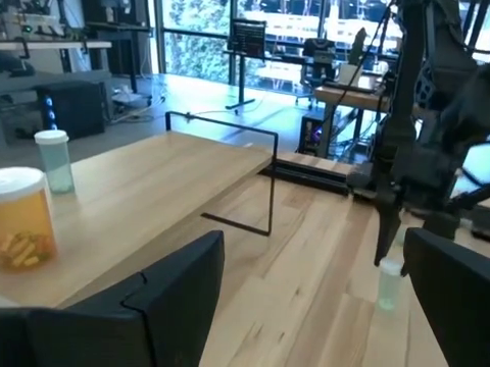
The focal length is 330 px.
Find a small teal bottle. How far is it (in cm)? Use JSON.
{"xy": [52, 139], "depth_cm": 32.0}
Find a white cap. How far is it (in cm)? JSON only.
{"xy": [2, 185], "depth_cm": 21.8}
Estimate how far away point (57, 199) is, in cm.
33.4
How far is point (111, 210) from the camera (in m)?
0.323
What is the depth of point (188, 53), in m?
4.725
